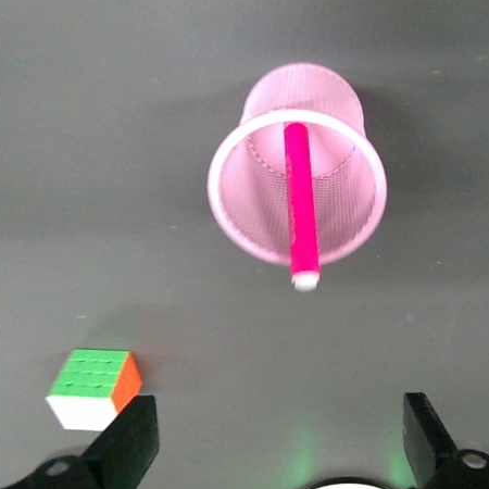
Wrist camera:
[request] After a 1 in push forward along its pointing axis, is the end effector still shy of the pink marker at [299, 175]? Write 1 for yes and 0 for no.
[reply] 1
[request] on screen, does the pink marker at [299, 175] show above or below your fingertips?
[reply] above
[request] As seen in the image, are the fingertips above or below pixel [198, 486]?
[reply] above
